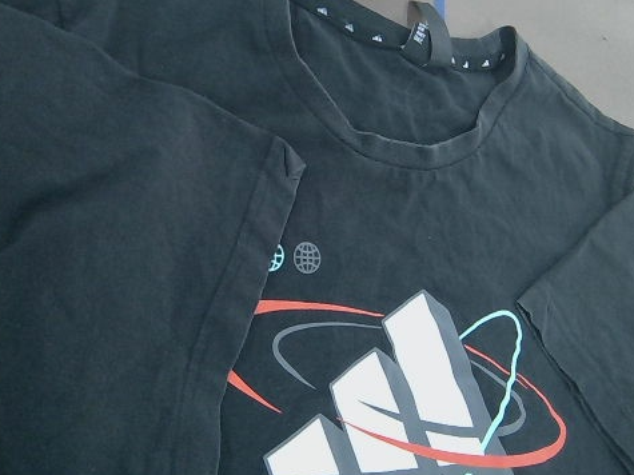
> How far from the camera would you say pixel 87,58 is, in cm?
The depth is 29.2cm.
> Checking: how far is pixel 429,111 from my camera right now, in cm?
It's about 40.9cm away.
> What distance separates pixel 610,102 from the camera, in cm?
The camera is 51.7cm from pixel 610,102.
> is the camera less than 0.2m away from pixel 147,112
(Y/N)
N
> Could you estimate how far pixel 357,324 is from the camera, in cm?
Roughly 35.3cm from the viewpoint.
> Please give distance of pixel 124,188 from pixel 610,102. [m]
I'd say 0.413m.
